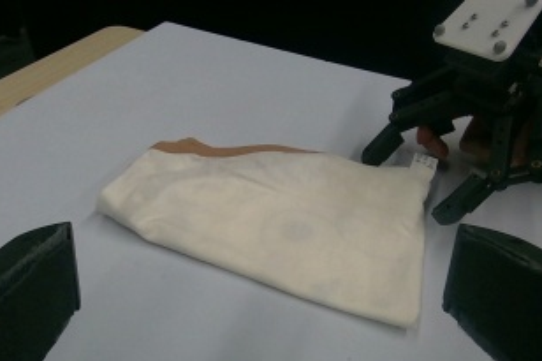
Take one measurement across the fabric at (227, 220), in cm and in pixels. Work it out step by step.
Real span ≈ 23.7 cm
Endpoints: (97, 206), (422, 242)
Span in pixels = sqrt((422 - 97)^2 + (242 - 206)^2) = 327 px
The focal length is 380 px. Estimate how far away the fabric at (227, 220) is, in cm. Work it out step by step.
Distance = focal length * real span / span in pixels = 380 * 23.7 / 327 = 27.5 cm
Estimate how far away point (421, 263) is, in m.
0.27
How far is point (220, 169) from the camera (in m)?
0.32
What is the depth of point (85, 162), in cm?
33.5
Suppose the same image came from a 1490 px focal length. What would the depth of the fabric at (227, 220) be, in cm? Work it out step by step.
Distance = focal length * real span / span in pixels = 1490 * 23.7 / 327 = 108.0 cm
